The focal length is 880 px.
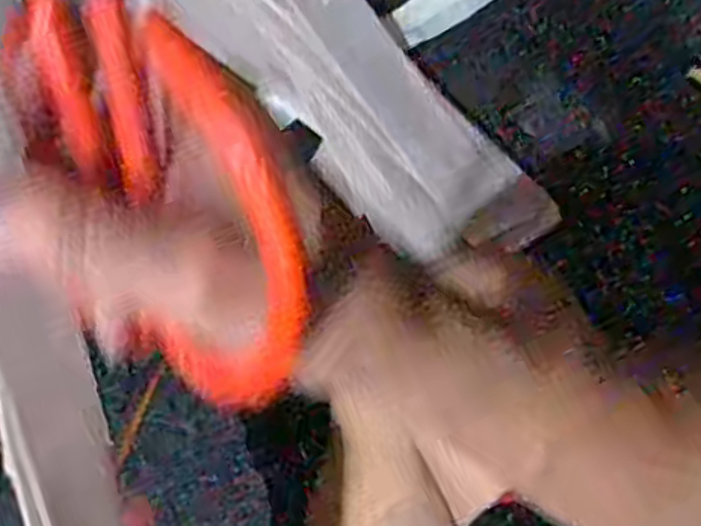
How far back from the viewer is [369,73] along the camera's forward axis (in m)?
0.664

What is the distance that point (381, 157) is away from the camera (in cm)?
64.7

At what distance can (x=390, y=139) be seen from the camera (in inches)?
25.49

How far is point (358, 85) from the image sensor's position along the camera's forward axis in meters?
0.661

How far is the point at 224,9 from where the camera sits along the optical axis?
2.216ft

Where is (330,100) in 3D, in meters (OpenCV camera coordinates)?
(-0.017, -0.124, 0.659)

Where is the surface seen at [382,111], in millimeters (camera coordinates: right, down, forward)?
(23, -114, 654)

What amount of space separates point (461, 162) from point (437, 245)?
6.5 centimetres

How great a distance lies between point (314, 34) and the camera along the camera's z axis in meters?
0.670

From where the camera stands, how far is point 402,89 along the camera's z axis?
66.3cm

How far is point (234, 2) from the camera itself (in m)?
0.676

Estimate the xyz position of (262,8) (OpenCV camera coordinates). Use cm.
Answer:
(-7.1, -20.1, 67.4)

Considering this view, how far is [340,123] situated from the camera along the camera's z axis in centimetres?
65.6
